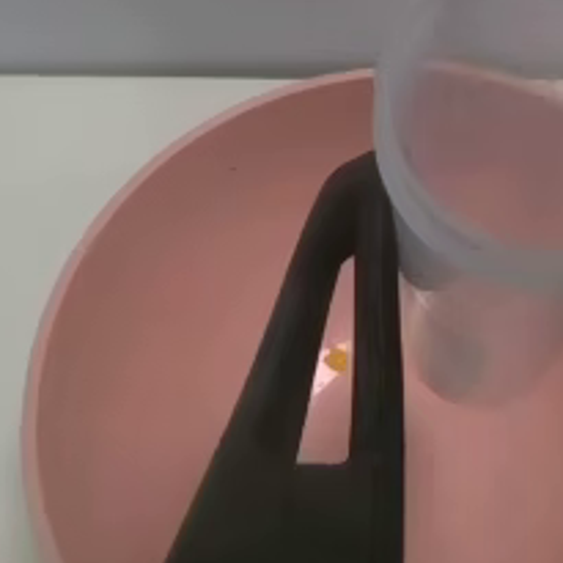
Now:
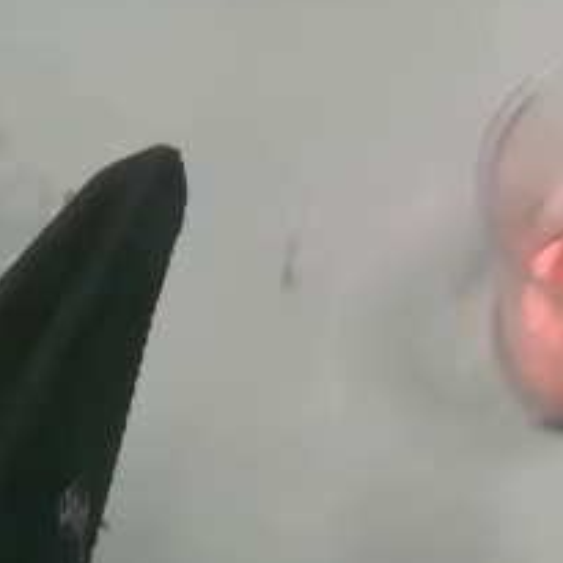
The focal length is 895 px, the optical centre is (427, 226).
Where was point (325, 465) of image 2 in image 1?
out of view
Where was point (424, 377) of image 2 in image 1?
out of view
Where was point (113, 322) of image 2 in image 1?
on the gripper
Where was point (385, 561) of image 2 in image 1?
out of view
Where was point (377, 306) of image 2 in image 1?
out of view
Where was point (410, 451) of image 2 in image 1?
out of view
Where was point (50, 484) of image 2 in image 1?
on the gripper
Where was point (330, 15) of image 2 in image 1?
out of view
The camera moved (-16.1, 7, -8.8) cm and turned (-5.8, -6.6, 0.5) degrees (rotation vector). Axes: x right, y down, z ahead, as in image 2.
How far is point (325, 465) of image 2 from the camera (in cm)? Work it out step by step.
Match in image 1: out of view, so can't triangulate
Estimated depth ≈ 30.1 cm
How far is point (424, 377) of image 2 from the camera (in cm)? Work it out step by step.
Match in image 1: out of view, so can't triangulate
Estimated depth ≈ 31.1 cm
